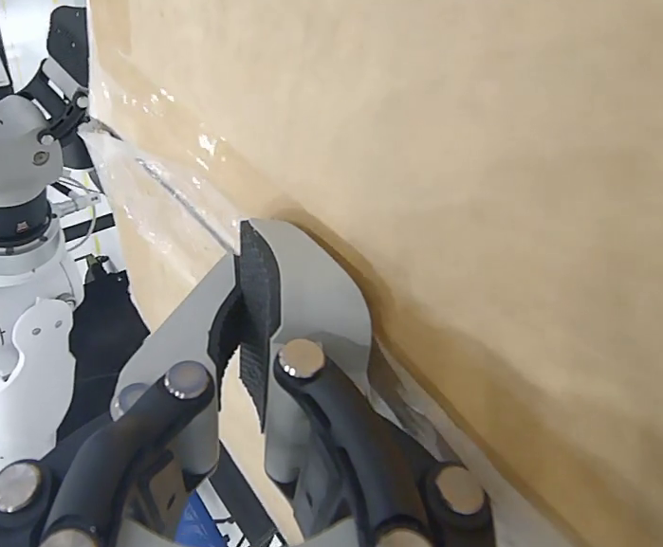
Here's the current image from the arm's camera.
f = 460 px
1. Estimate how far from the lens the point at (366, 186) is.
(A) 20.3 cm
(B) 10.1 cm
B
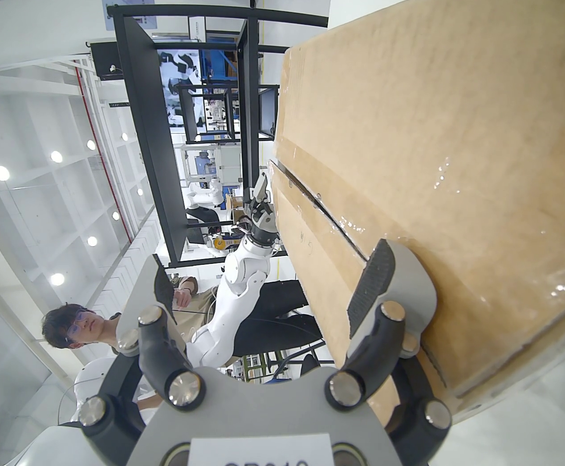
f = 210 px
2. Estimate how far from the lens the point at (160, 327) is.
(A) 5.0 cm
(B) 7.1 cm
B
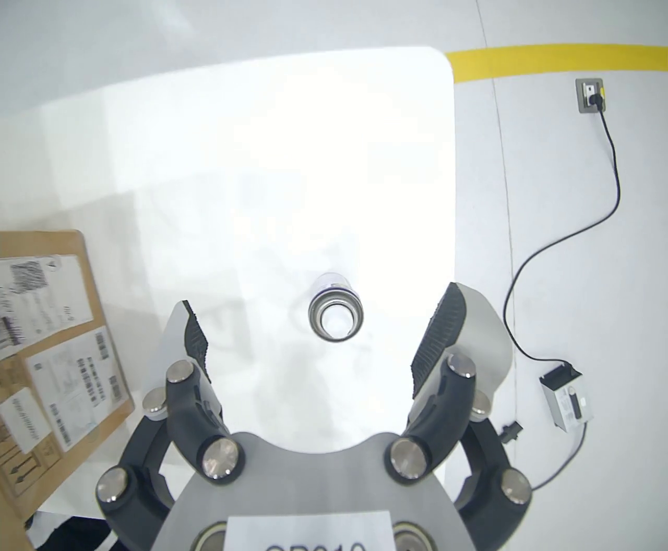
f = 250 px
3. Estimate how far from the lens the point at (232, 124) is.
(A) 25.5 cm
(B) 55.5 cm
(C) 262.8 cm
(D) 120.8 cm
A
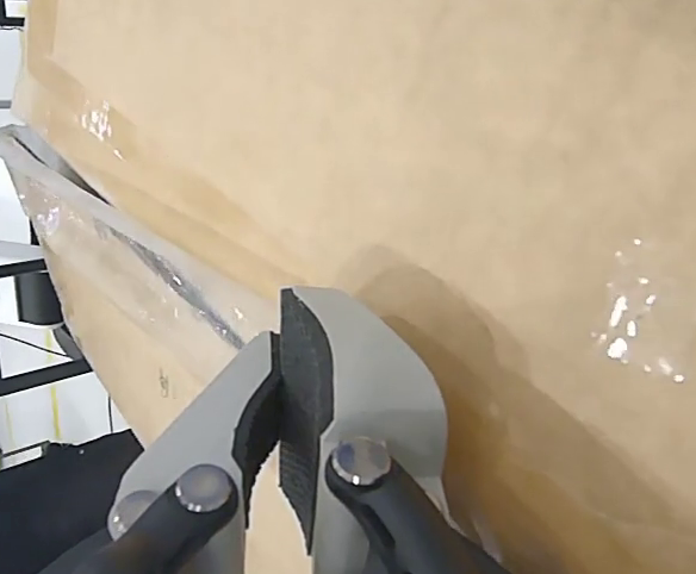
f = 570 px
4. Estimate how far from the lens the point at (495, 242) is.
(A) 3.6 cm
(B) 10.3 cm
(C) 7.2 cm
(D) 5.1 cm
B
